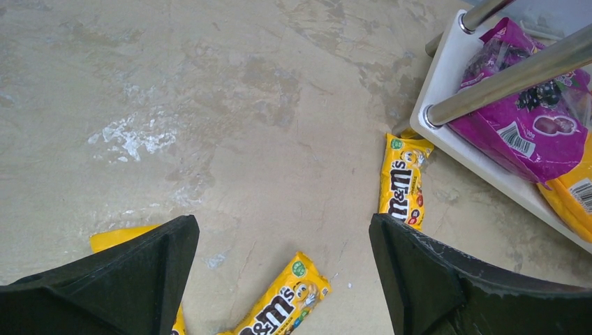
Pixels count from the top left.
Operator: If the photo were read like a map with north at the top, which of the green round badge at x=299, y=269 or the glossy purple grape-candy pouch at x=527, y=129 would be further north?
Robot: The glossy purple grape-candy pouch
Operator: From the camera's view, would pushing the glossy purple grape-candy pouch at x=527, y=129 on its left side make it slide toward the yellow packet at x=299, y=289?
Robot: No
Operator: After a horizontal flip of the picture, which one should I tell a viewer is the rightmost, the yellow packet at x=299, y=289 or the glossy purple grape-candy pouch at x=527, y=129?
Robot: The yellow packet
